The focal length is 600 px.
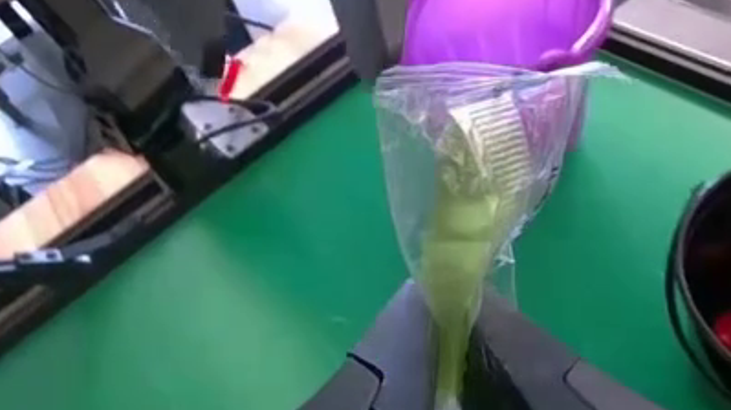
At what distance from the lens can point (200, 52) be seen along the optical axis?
0.11 metres

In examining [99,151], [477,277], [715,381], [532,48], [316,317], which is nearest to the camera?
[477,277]

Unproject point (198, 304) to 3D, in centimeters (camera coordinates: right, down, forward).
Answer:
(-14.1, 8.5, 51.8)

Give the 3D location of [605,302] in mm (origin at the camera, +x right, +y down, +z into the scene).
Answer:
(166, 68, 401)

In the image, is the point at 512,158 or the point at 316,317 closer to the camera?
the point at 512,158

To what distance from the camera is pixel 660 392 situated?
0.35m

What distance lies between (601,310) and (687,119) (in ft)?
0.63

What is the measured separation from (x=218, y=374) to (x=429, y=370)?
428mm

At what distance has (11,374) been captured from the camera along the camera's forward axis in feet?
1.77

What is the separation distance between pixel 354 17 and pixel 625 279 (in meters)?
0.34

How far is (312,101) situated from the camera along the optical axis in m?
0.62

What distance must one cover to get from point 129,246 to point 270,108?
19.3 cm

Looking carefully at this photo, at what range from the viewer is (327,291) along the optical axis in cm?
48.3

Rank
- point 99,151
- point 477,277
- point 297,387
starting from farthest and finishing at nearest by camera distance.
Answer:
point 99,151, point 297,387, point 477,277

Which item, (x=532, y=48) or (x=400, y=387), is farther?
(x=532, y=48)

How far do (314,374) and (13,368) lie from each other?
0.954 ft

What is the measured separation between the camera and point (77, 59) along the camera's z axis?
0.48m

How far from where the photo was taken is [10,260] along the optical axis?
1.749 ft

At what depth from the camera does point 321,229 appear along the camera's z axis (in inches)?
20.77

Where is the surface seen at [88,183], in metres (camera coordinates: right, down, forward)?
(-0.300, -0.023, 0.669)

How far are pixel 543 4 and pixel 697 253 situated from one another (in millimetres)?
249

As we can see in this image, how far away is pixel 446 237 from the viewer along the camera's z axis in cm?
9.2

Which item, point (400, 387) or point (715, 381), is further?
point (715, 381)
